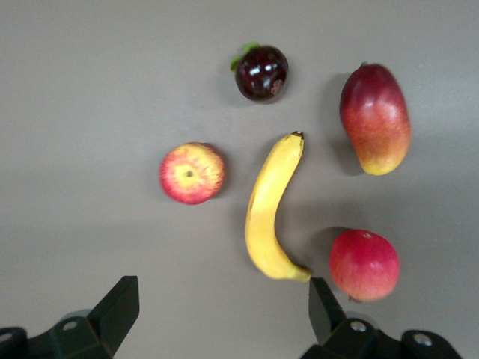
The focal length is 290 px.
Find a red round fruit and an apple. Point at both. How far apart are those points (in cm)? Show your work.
Red round fruit: pixel (363, 258), depth: about 31.3 cm
Apple: pixel (191, 168), depth: about 31.8 cm
Gap across the image: about 21.0 cm
Depth gap = 31.8 - 31.3 = 0.5 cm
Total distance = sqrt(gap across the image^2 + depth gap^2) = sqrt(21.0^2 + 0.5^2) = 21.0 cm
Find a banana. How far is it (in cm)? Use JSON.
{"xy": [268, 256], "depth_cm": 35.6}
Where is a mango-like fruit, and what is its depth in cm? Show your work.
Pixel: (373, 108)
Edges: (355, 70), (397, 165)
Size in the image = sqrt((397 - 355)^2 + (165 - 70)^2) = 104 px
Physical size: about 11.4 cm
Depth = focal length * physical size / size in the image = 290 * 11.4 / 104 = 31.8 cm
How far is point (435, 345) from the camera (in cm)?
9.2
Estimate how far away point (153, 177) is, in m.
0.39
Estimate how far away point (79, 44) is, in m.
0.37
